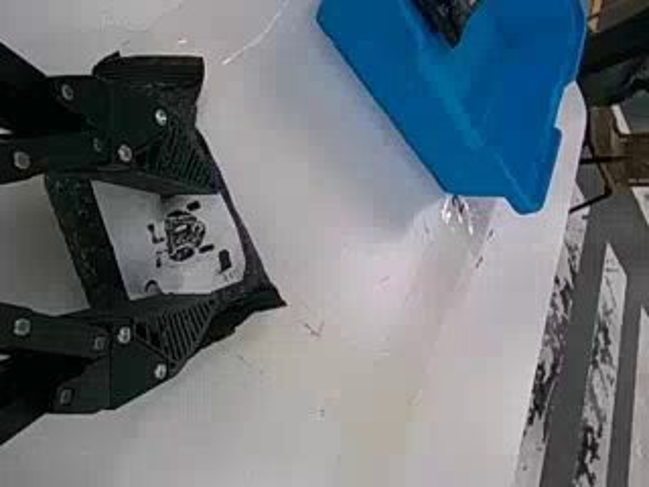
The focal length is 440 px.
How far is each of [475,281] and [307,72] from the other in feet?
0.760

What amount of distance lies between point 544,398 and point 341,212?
2.079 meters

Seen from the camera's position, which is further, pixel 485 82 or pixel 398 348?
pixel 485 82

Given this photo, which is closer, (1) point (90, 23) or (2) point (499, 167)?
(1) point (90, 23)

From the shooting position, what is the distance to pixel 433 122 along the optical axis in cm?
31.5

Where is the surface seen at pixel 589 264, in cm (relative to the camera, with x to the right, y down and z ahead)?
(159.4, 12.9, 253.5)

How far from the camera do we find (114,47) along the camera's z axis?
219 millimetres

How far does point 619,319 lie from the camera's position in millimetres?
2743

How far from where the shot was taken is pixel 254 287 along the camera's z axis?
0.221 m

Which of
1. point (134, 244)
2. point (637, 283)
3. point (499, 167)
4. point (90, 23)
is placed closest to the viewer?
point (134, 244)

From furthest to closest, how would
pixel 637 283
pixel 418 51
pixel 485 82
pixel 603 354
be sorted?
pixel 637 283
pixel 603 354
pixel 485 82
pixel 418 51

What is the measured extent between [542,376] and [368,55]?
2078mm

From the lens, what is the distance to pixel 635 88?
1.277 m

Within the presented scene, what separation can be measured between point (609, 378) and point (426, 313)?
9.185 ft

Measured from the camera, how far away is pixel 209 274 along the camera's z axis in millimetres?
200

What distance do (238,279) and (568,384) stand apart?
2.425m

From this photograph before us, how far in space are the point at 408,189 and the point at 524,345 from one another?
0.712 feet

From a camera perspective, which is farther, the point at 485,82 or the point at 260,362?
the point at 485,82

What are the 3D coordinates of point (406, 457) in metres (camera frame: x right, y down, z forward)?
(0.058, 0.151, 0.306)

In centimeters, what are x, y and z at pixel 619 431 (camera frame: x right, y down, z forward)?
(176.0, 112.3, 249.4)

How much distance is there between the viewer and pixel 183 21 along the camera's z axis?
0.802ft

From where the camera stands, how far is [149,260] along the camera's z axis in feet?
0.616

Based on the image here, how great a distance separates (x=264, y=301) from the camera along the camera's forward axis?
0.228 m
